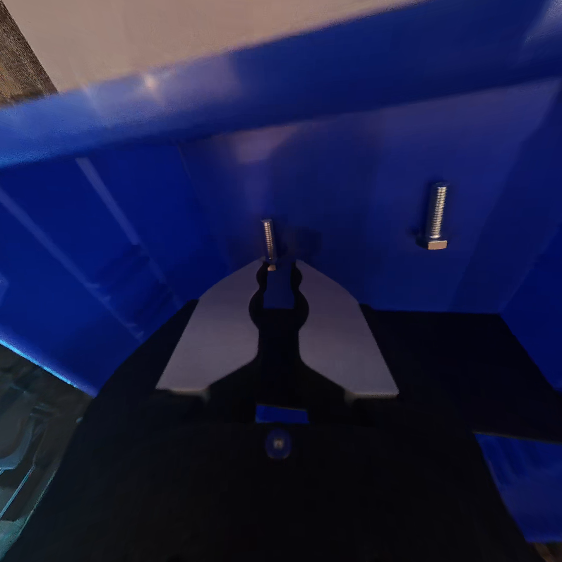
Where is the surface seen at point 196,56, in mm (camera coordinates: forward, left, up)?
(96, 34, 92)

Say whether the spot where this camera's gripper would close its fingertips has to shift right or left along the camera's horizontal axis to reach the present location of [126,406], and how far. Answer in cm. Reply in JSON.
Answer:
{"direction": "left", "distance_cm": 3.8}

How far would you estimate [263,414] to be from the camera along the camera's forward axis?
25.1 cm

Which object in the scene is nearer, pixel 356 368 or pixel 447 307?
pixel 356 368

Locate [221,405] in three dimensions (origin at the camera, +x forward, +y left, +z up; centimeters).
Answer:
(6.1, 1.6, -3.2)

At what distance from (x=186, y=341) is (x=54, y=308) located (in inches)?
1.71

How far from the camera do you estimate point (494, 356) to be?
137 millimetres

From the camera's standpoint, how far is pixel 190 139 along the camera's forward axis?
11.6cm

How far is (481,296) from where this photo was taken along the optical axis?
0.487ft

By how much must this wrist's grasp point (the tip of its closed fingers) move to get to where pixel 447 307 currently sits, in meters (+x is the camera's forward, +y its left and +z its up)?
(0.016, -0.113, -0.028)

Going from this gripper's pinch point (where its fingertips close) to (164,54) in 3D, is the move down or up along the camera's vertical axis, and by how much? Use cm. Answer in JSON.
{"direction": "up", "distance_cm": 8.4}

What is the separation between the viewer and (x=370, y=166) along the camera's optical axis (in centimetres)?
11.1

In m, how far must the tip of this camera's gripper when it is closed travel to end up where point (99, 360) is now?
0.096

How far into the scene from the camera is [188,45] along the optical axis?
9.4 cm

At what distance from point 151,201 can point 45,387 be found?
2.361 metres

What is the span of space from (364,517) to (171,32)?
158 mm

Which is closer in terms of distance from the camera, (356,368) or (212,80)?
(212,80)

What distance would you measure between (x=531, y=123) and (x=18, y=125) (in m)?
0.154

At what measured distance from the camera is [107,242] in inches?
3.57

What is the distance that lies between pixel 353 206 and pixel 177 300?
10.7 cm

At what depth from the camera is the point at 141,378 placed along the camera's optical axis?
6.5 centimetres

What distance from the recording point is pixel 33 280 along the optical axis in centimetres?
7.1

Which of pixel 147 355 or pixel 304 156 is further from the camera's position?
pixel 304 156

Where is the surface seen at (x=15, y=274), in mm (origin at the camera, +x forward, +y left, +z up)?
(67, 75, 2)

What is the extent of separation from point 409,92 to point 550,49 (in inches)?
0.63

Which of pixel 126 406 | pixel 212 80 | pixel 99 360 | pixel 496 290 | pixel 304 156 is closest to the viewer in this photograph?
pixel 212 80

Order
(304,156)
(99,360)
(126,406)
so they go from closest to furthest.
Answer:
(126,406) < (99,360) < (304,156)
